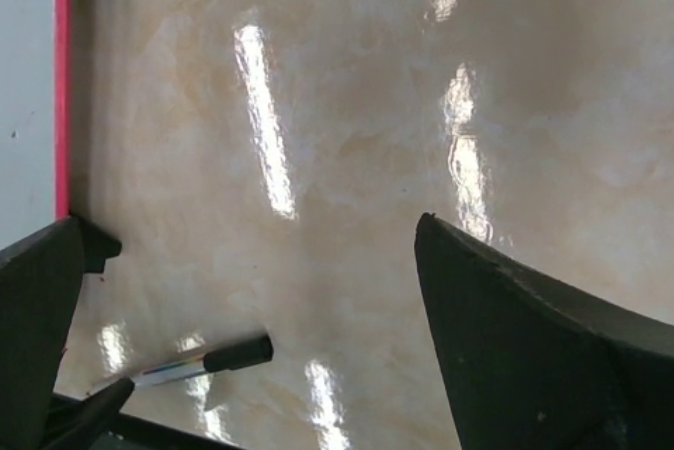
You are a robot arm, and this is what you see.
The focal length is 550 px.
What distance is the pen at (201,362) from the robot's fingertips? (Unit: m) approx. 0.179m
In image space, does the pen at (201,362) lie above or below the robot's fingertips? below
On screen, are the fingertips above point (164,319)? yes
